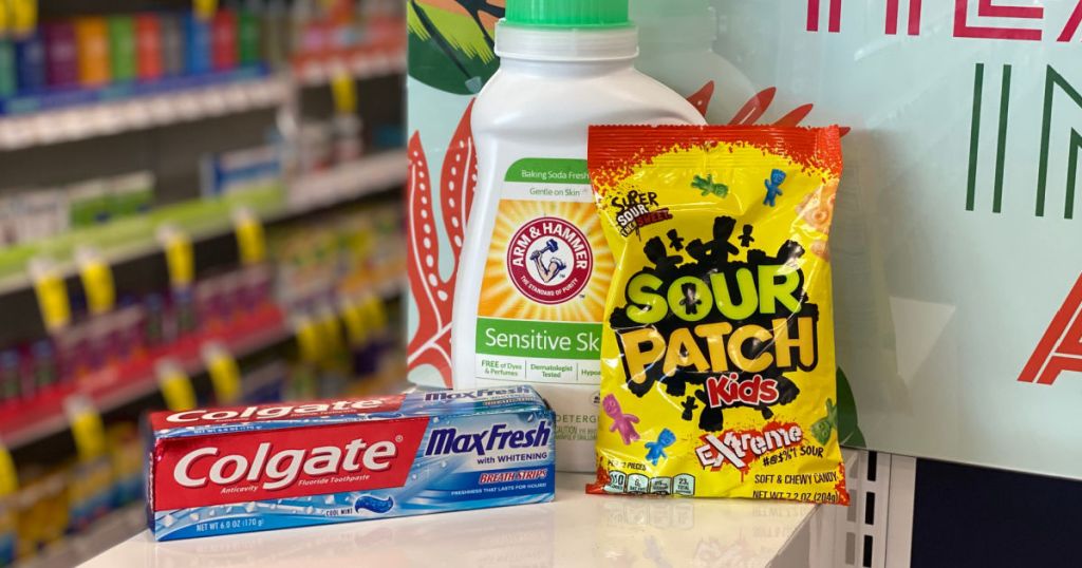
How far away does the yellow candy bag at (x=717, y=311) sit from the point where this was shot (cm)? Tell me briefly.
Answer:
It's roughly 103.6 centimeters from the lens.
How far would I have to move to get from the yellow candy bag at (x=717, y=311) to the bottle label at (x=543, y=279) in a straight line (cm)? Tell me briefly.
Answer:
Roughly 10.0 centimeters in a straight line.
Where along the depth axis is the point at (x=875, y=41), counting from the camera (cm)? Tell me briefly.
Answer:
Close to 106.7 centimeters.
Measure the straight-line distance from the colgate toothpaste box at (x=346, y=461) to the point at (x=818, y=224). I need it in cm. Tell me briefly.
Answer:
28.2 centimeters
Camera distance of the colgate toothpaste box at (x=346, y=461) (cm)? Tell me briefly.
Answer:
101.2 centimeters from the camera.
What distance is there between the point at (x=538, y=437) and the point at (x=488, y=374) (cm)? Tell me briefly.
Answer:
6.7 centimeters or so.
